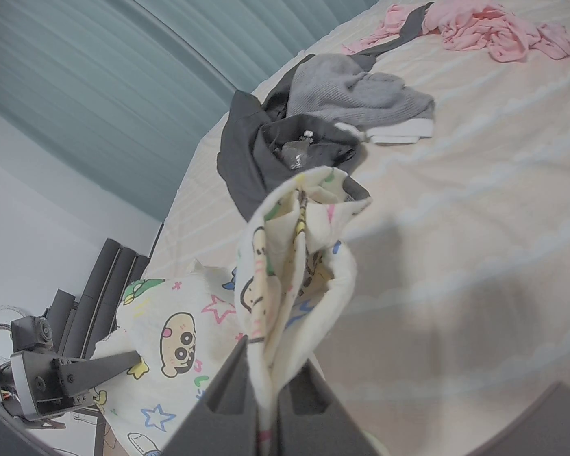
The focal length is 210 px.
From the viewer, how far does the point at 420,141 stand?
226 mm

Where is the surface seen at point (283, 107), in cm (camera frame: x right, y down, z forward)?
(0.2, -23.4, 37.5)

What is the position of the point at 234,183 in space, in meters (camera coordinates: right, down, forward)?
(-0.082, -0.074, 0.336)

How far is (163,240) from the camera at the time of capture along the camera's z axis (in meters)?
0.68

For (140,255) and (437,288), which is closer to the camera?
(437,288)

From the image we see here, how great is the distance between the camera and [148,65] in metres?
0.98

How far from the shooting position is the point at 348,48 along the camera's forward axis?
0.46 metres

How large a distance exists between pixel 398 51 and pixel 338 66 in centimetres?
22.2

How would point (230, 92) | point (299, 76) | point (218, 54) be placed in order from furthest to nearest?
point (230, 92) → point (218, 54) → point (299, 76)

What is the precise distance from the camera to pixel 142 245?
74.50 inches

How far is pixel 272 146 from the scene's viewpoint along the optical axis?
272mm

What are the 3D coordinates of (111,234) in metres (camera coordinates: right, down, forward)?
(-1.681, 0.072, 1.637)

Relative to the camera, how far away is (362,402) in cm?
13.9

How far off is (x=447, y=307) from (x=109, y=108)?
6.605 feet

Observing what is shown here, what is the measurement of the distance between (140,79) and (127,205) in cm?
133.8

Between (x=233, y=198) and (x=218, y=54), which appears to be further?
(x=218, y=54)

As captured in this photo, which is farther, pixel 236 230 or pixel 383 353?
pixel 236 230

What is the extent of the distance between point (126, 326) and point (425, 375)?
0.24 meters

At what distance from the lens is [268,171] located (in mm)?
283

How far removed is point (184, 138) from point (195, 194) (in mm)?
1105

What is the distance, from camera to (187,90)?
117.4cm

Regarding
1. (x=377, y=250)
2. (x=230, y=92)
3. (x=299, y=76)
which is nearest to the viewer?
(x=377, y=250)

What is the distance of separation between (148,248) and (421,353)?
2380mm
